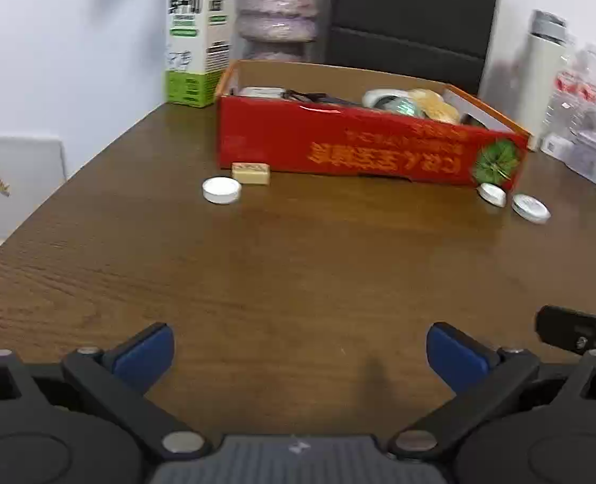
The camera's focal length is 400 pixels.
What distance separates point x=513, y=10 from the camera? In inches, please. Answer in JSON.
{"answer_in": 22.7}
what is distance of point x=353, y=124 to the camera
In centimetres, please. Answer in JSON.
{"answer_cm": 35.0}
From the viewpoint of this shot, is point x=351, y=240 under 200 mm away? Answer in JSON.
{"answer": false}
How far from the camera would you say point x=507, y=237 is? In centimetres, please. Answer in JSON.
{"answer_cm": 32.6}
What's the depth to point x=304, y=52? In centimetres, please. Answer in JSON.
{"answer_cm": 59.8}
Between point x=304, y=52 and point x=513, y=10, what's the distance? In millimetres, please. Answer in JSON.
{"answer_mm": 416}
